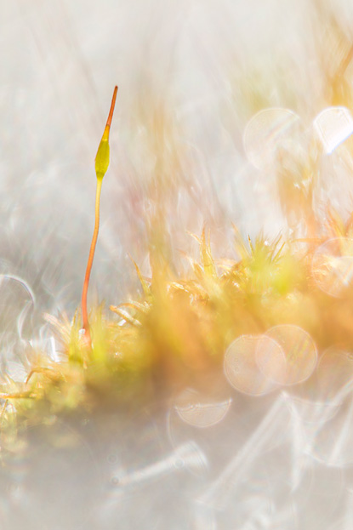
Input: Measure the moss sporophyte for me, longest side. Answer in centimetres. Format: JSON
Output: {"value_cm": 1.2}
